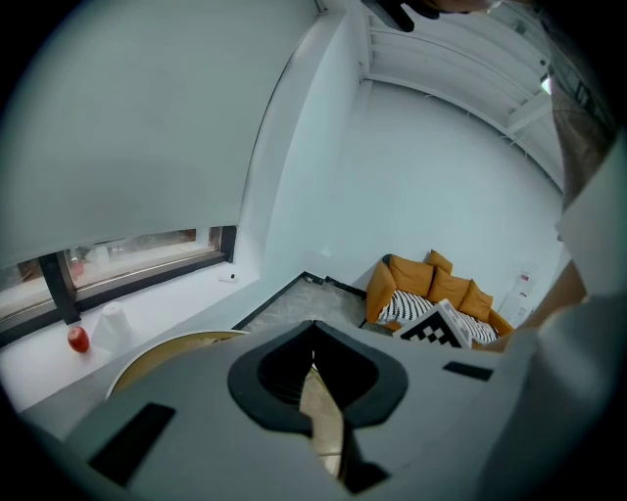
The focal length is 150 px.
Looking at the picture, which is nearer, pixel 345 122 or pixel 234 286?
pixel 234 286

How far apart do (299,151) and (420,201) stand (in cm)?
138.4

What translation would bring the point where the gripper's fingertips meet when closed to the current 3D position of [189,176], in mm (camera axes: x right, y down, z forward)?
(-502, -352, 348)

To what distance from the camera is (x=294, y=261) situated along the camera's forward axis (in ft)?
4.45

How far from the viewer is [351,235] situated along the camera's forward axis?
1664 millimetres

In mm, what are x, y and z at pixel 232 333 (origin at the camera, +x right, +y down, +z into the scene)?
(-268, 278, 425)

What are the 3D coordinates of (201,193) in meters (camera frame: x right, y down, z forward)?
(-0.490, -0.254, 0.540)

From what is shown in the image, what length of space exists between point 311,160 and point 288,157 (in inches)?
11.54

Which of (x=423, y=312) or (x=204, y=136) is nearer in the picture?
(x=204, y=136)

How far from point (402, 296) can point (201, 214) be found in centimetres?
160.3

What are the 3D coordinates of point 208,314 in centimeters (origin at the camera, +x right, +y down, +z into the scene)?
(-46.7, 28.7, 55.4)

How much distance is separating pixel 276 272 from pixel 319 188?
82.8 cm

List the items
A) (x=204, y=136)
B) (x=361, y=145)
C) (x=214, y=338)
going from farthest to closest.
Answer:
(x=361, y=145) → (x=204, y=136) → (x=214, y=338)

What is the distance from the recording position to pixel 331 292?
5.677ft

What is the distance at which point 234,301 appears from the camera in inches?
28.53

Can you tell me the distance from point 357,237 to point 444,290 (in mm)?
1131

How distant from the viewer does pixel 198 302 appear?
1.781 feet

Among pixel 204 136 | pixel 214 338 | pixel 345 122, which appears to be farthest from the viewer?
pixel 345 122

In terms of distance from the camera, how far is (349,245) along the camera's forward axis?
1694 millimetres

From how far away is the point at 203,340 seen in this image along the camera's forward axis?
370mm

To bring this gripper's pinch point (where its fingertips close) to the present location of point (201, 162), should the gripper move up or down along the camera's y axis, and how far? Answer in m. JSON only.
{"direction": "up", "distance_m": 0.421}

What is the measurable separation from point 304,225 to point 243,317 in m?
0.85

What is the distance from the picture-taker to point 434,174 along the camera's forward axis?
1247mm

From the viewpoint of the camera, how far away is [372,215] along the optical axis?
1550mm

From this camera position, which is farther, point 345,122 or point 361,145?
point 361,145

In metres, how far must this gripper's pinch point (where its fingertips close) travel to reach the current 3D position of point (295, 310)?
1.26

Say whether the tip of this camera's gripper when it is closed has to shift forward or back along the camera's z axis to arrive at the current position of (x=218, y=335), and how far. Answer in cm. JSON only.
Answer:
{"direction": "forward", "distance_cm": 29.3}
